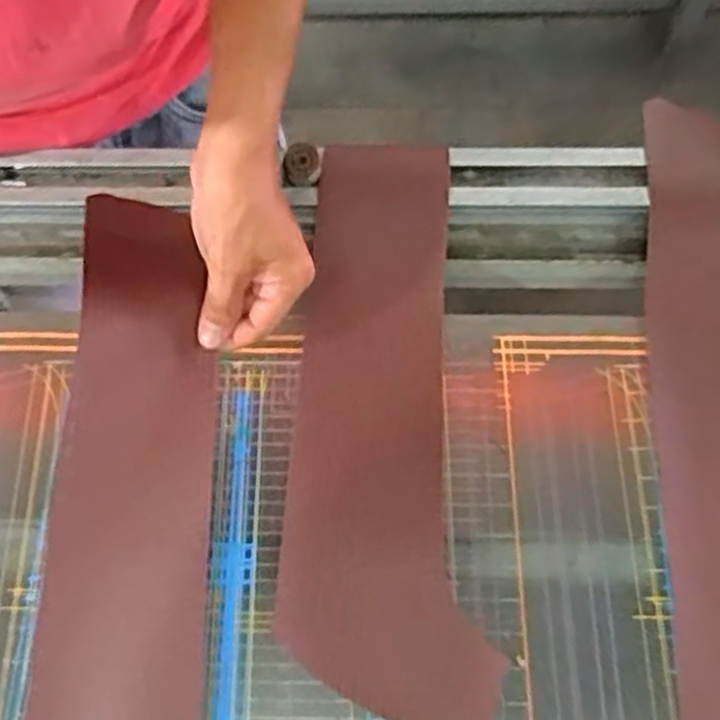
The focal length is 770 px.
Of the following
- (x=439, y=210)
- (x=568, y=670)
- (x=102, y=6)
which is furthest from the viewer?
(x=439, y=210)

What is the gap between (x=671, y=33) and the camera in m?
1.512

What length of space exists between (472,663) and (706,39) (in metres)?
1.374

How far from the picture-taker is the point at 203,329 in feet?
1.576

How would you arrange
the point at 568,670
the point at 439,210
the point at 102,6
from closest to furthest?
the point at 102,6 < the point at 568,670 < the point at 439,210

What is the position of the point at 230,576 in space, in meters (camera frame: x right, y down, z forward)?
(-0.080, 0.134, 0.462)

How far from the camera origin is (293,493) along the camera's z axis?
48.4 centimetres

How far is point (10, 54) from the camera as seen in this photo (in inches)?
14.41

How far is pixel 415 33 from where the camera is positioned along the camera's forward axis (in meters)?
1.566

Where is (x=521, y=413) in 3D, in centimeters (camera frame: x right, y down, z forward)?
(10.6, 3.7, 51.5)

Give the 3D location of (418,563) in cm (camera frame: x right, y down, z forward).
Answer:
(3.5, 12.6, 47.1)

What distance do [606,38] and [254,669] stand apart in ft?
4.789

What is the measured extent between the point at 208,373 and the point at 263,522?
0.100m

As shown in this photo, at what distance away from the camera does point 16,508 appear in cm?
47.3

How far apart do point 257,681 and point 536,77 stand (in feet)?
4.468

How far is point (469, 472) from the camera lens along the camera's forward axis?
497mm

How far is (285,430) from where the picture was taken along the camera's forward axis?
502 mm

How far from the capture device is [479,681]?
0.441 meters

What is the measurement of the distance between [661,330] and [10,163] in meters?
0.474

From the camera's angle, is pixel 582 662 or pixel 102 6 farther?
pixel 582 662

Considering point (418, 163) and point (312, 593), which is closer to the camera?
point (312, 593)

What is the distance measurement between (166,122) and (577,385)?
36.7cm

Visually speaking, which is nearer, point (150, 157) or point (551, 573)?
point (551, 573)
